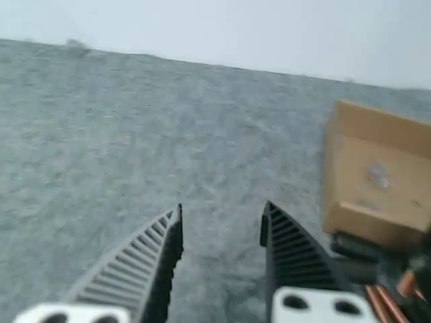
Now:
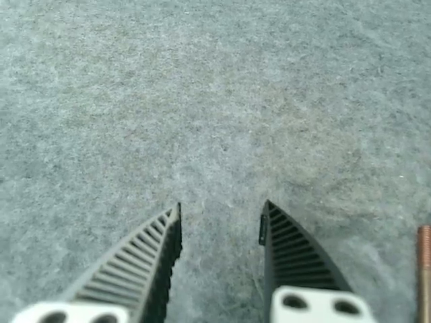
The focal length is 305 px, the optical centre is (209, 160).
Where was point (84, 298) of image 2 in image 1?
on the gripper
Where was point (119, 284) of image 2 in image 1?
on the gripper
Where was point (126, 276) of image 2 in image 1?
on the gripper
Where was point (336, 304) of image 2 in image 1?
on the gripper
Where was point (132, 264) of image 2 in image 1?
on the gripper
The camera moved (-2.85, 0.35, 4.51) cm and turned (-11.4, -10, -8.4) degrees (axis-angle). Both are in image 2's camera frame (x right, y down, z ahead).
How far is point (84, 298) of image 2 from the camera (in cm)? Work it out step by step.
Match in image 1: it moves with the camera, so can't triangulate
Depth by eye ≈ 8.1 cm
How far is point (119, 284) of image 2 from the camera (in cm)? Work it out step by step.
Match in image 1: it moves with the camera, so can't triangulate
Depth by eye ≈ 8.5 cm
